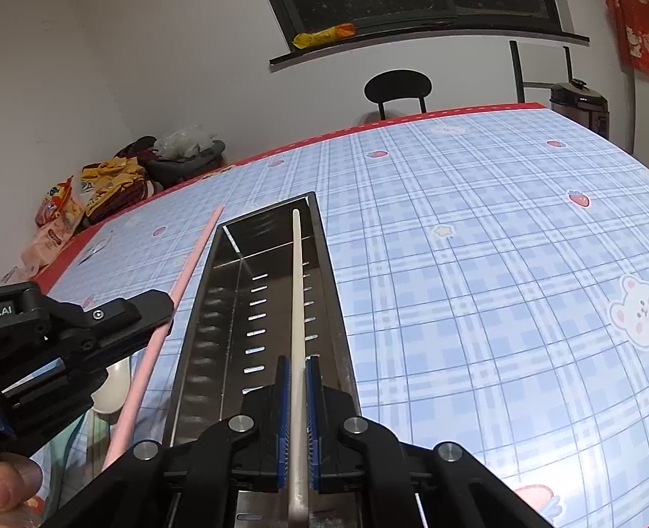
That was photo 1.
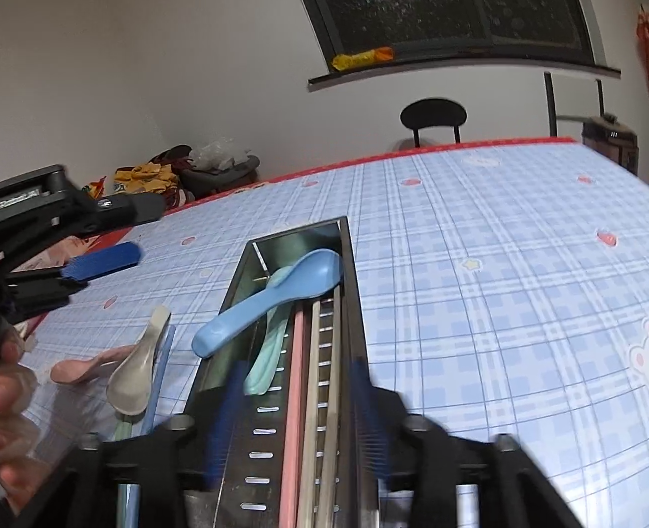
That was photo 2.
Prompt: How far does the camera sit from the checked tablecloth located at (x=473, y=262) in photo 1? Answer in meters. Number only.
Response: 0.206

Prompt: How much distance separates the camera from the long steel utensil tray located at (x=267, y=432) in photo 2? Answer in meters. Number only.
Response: 0.157

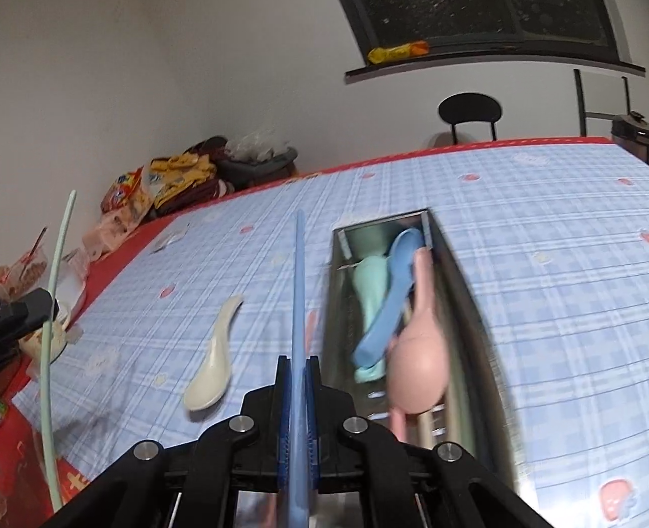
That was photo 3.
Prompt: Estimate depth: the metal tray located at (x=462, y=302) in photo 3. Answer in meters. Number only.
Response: 0.181

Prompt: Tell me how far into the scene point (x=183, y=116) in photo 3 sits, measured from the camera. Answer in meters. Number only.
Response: 1.227

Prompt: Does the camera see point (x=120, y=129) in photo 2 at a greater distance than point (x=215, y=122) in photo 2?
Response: No.

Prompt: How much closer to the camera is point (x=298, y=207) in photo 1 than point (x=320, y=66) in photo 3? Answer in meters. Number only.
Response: 0.824

